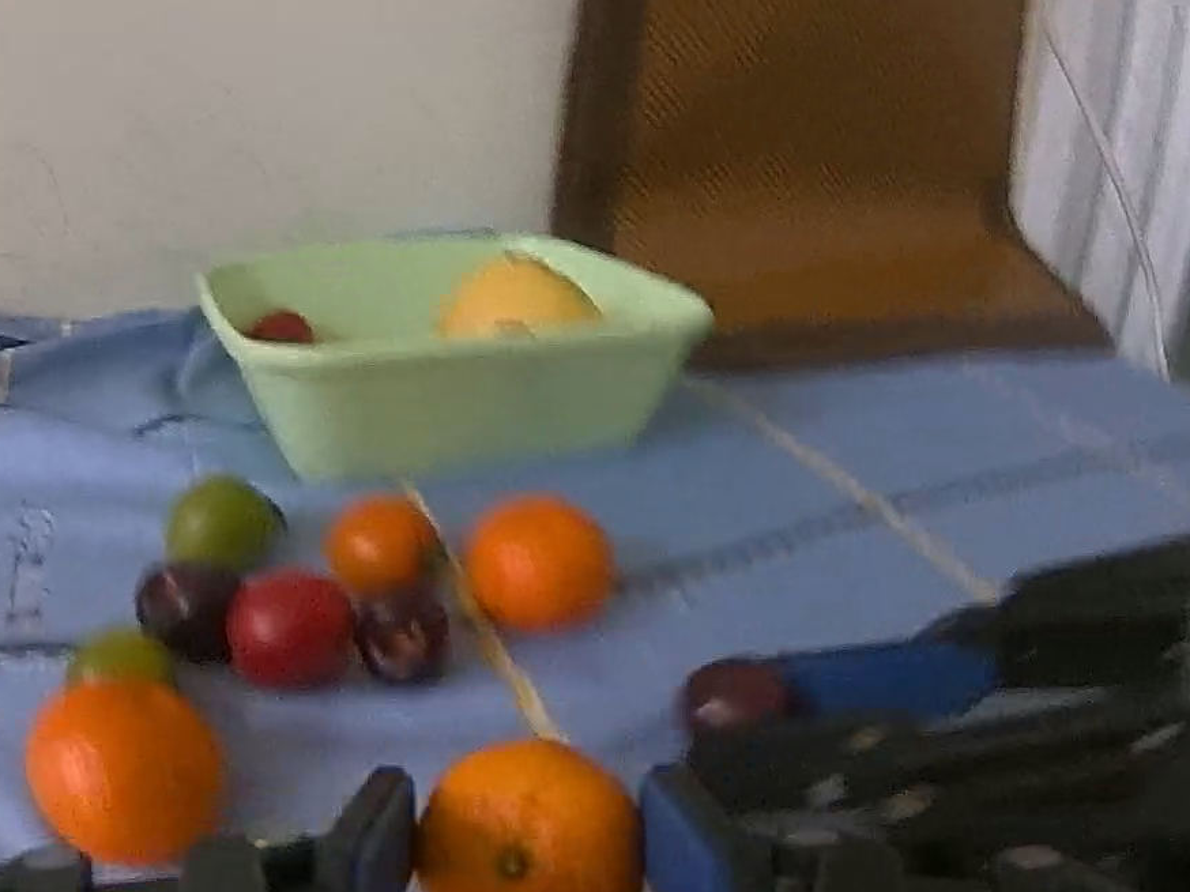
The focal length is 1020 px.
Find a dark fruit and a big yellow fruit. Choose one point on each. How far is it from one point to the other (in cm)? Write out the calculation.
Dark fruit: at (187, 598), depth ≈ 23.7 cm
Big yellow fruit: at (512, 297), depth ≈ 35.7 cm
Offset in the image plane ≈ 12.8 cm
Depth offset = 35.7 - 23.7 = 12.0 cm
Straight-line distance = sqrt(offset in the image plane^2 + depth offset^2) = sqrt(12.8^2 + 12.0^2) = 17.5 cm
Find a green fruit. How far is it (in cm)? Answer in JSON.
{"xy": [232, 524], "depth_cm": 27.5}
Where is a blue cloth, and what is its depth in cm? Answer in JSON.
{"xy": [42, 451], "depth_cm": 33.7}
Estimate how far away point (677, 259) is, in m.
0.548
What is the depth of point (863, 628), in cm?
27.7
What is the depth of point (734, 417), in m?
0.406
